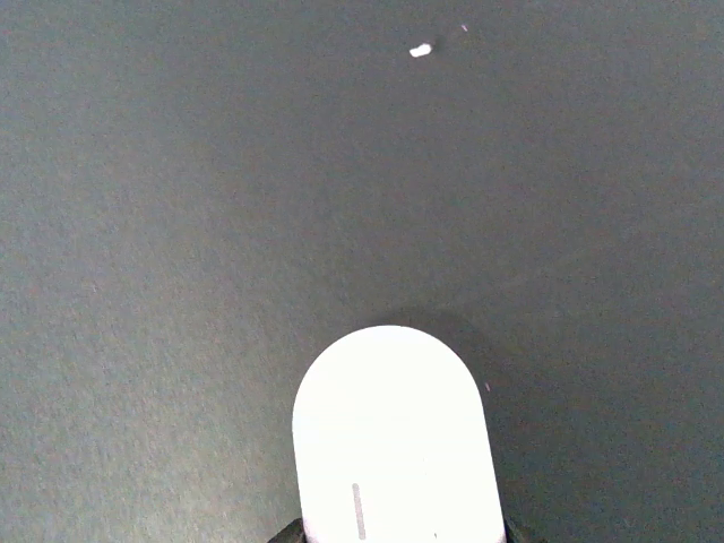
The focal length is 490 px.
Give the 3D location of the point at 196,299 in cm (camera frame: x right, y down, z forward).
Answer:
(-4.0, 0.7, 12.3)

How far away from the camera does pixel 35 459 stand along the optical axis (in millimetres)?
118

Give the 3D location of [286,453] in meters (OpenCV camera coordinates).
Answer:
(-0.017, 0.042, 0.114)

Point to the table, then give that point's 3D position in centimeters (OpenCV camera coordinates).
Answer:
[147, 226], at (-5.4, -1.1, 12.7)

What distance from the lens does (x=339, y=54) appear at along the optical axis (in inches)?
5.28

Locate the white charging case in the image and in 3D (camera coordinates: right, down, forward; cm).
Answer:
(396,447), at (0.7, 3.3, 9.2)

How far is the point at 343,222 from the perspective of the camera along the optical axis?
0.125m

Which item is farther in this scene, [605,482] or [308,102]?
[308,102]

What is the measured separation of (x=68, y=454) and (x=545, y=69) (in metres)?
0.154

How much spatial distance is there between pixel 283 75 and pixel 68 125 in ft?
0.192

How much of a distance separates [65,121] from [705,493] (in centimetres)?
18.4

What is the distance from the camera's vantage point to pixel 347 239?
4.86 inches

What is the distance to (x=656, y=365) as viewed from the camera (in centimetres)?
11.3

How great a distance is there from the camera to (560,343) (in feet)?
0.378

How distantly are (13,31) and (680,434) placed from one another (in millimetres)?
203

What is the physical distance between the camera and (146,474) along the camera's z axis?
115 millimetres

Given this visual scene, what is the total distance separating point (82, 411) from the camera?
0.119 metres
